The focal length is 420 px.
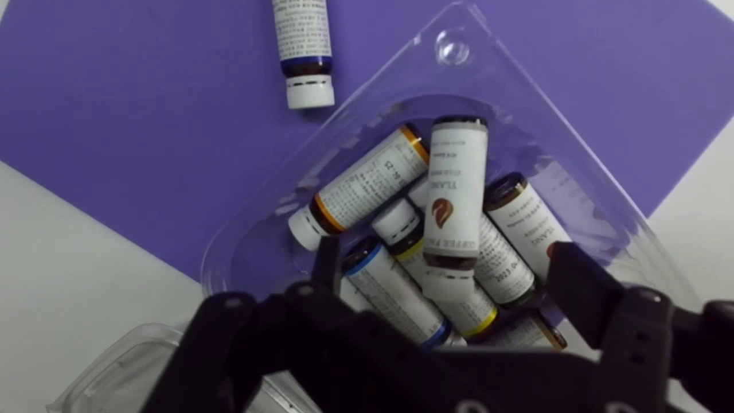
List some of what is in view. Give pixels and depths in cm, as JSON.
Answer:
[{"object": "plastic box", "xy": [516, 120], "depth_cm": 20.8}]

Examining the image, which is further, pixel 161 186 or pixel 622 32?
pixel 161 186

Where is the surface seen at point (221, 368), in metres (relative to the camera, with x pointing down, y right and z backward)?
(0.033, -0.030, -0.086)

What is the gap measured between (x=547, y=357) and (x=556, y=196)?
0.137 meters

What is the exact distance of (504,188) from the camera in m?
0.201

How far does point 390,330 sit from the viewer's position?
0.094 meters

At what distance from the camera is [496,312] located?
0.696ft

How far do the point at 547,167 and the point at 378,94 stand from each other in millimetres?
93

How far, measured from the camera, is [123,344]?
0.248m

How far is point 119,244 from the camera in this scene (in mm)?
234

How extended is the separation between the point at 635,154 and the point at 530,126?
54mm

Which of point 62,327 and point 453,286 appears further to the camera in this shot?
point 62,327

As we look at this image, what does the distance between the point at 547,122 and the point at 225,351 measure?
0.600ft

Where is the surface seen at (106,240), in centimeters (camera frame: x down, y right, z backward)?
(1.8, -14.6, -23.4)

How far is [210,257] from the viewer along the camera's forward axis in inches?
9.16

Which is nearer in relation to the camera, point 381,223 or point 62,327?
point 381,223

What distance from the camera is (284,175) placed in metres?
0.220

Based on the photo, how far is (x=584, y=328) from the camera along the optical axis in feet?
0.444
